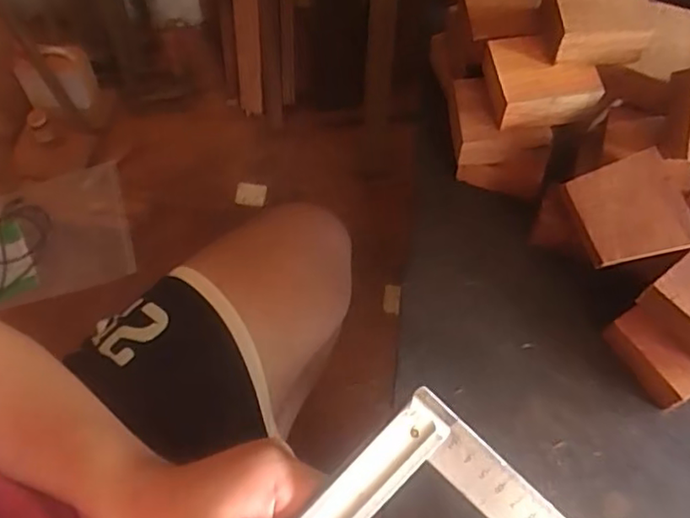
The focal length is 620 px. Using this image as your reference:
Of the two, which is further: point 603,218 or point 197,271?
point 197,271

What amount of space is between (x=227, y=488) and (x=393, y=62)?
1180mm

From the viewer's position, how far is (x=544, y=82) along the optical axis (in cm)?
39.8

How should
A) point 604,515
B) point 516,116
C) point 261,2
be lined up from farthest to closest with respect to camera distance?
point 261,2 > point 516,116 > point 604,515

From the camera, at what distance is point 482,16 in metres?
0.422

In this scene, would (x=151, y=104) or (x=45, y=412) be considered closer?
(x=45, y=412)

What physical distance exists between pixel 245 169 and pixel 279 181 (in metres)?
0.097

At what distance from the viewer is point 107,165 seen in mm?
1505

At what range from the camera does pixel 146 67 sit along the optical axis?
1606 millimetres

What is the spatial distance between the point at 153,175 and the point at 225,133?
21.2cm

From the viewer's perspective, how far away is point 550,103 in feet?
1.290

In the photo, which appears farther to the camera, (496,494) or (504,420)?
(504,420)

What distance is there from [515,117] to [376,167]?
1029 millimetres

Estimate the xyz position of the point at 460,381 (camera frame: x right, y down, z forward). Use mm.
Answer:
(73, 78, 398)

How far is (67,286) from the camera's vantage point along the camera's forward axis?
56.06 inches

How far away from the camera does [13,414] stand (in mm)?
372

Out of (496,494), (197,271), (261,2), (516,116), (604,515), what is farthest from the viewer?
(261,2)

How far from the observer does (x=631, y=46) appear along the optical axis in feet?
1.266

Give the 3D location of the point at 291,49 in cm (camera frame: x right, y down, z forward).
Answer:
(-13.0, -50.8, 148.7)

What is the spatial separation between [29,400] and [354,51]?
1.236 metres

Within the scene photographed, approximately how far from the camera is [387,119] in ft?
4.678

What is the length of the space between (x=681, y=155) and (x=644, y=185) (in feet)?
0.104

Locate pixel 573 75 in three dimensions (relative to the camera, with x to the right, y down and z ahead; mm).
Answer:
(145, -117, 397)
